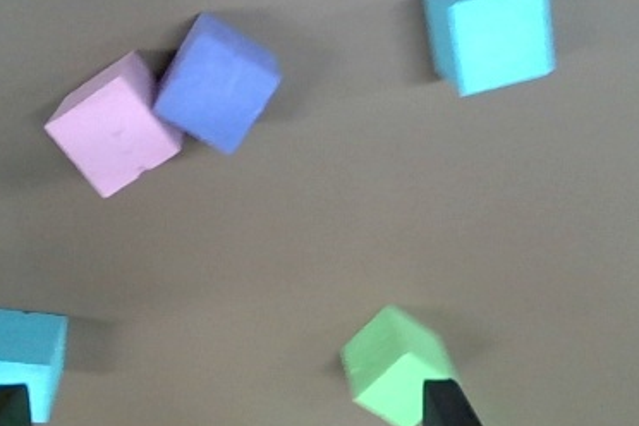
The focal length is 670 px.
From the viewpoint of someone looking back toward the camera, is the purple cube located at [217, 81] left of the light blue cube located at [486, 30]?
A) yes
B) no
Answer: B
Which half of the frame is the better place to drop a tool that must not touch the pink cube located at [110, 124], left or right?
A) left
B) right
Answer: B
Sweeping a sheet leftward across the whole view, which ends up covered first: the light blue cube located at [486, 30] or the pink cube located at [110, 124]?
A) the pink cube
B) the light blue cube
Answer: B
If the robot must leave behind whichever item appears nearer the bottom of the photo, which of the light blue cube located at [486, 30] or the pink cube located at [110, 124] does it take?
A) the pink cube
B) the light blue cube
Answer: B
